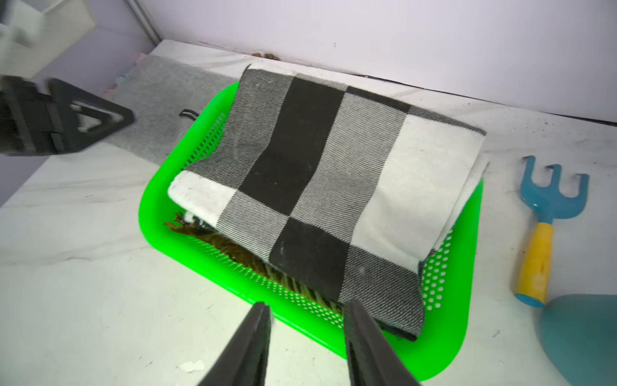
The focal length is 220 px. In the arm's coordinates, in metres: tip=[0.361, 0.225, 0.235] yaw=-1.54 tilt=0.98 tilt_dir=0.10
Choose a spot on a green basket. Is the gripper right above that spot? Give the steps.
Green basket: at (427, 354)
Where the gripper would land: (319, 317)
Gap right in the picture: about 0.091 m
Gap up in the picture: about -0.025 m
Picture right, in the arm's axes = (cos(yaw), sin(yaw)) = (cos(-1.54), sin(-1.54)) = (0.031, -1.000)
Picture up, in the arm's axes = (-sin(yaw), cos(yaw)) = (1.000, 0.031)
Move = gap right * picture right + gap up * picture up = 0.091 * (0.031, -1.000) + (-0.025) * (1.000, 0.031) = (-0.022, -0.092) m
Goal = tip + move = (0.361, 0.225) + (-0.022, -0.092) = (0.339, 0.133) m
Distance to move = sqrt((-0.022)^2 + (-0.092)^2) = 0.095 m
Lined up (within 0.02 m)? 0.095 >= 0.02, so no
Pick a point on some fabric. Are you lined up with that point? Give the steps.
Fabric: at (333, 181)
Where the gripper would land: (319, 317)
Gap right in the picture: about 0.020 m
Gap up in the picture: about 0.139 m
Picture right, in the arm's axes = (cos(yaw), sin(yaw)) = (cos(-1.54), sin(-1.54)) = (0.031, -1.000)
Picture up, in the arm's axes = (-sin(yaw), cos(yaw)) = (1.000, 0.031)
Move = gap right * picture right + gap up * picture up = 0.020 * (0.031, -1.000) + 0.139 * (1.000, 0.031) = (0.140, -0.016) m
Goal = tip + move = (0.361, 0.225) + (0.140, -0.016) = (0.501, 0.209) m
Distance to move = sqrt(0.140^2 + (-0.016)^2) = 0.141 m
Lined up (within 0.02 m)? 0.141 >= 0.02, so no
